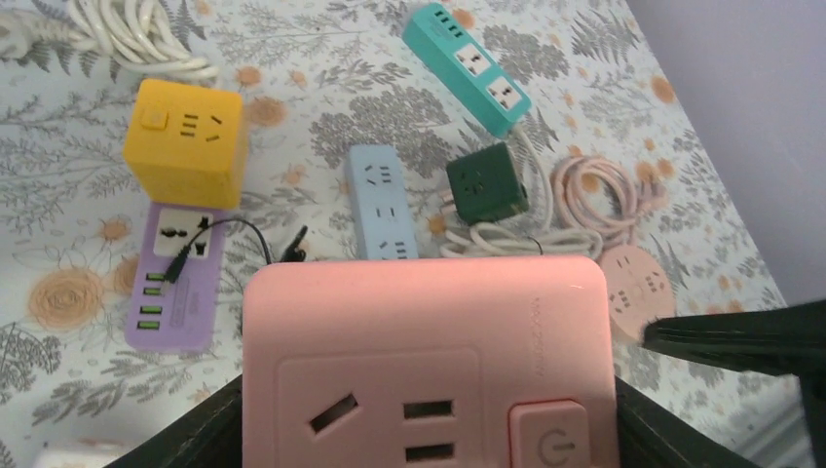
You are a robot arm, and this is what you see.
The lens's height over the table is 0.34 m.
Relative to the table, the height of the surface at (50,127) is 0.00 m.
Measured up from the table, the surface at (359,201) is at 0.03 m.
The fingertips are 0.25 m off the table.
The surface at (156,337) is 0.03 m above the table.
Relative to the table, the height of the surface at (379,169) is 0.03 m.
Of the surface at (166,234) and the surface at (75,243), the surface at (166,234) is higher.
